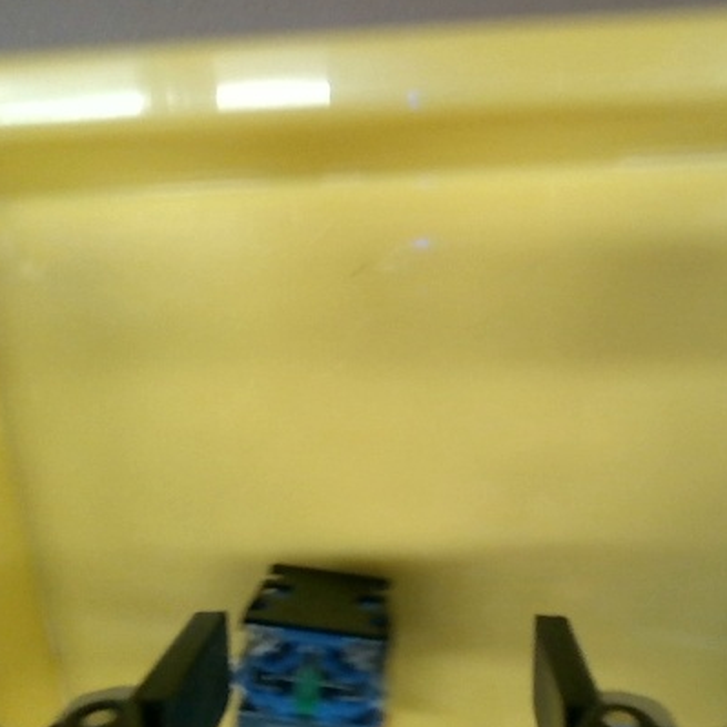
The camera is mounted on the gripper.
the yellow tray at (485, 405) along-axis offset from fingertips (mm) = 17
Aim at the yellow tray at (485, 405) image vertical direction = up
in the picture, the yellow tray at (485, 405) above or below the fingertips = above
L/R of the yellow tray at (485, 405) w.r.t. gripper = right
